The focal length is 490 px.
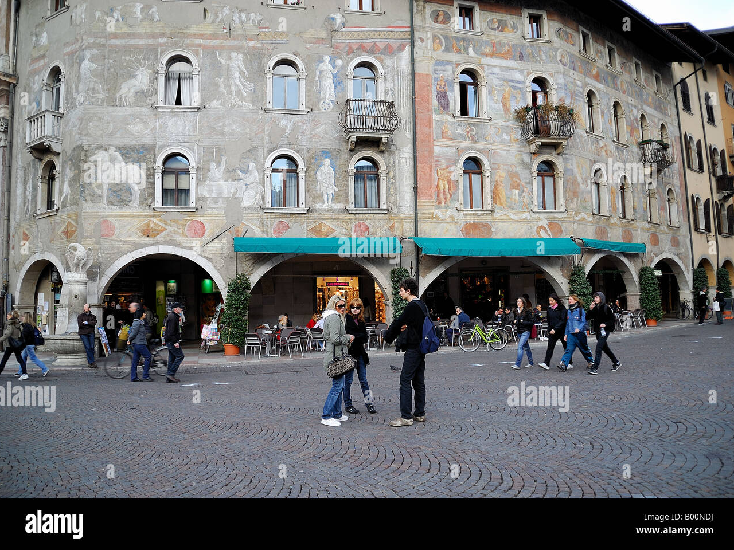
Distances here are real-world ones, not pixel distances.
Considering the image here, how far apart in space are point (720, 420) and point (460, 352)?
32.8 feet

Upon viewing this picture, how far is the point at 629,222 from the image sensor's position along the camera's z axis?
906 inches

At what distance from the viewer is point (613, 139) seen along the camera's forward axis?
22822 mm

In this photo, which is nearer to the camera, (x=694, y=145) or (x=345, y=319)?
(x=345, y=319)

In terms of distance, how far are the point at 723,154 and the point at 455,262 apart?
24221 mm

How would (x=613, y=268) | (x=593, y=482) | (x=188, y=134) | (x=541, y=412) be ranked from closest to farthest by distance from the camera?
(x=593, y=482), (x=541, y=412), (x=188, y=134), (x=613, y=268)

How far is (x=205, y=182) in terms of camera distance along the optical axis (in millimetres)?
17387

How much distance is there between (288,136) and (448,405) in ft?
43.4

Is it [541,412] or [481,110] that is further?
[481,110]

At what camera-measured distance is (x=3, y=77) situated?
1969 centimetres

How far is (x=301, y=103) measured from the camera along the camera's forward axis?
18.2 metres

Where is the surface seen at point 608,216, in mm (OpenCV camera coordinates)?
(10771, -2623, 21841)

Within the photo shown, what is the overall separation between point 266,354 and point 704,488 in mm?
13628

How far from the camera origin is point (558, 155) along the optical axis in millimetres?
20354

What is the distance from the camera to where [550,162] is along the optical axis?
2046cm

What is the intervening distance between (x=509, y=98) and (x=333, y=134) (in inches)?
299

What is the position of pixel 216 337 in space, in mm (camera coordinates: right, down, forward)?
(-5183, 2144, 16899)

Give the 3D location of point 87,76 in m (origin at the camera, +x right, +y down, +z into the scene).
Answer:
(-9.83, -6.99, 17.28)

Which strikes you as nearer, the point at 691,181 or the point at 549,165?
the point at 549,165

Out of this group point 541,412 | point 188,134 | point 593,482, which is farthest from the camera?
point 188,134

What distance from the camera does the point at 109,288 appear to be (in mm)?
19893

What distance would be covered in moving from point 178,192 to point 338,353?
1298 cm

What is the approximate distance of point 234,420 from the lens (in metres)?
7.00
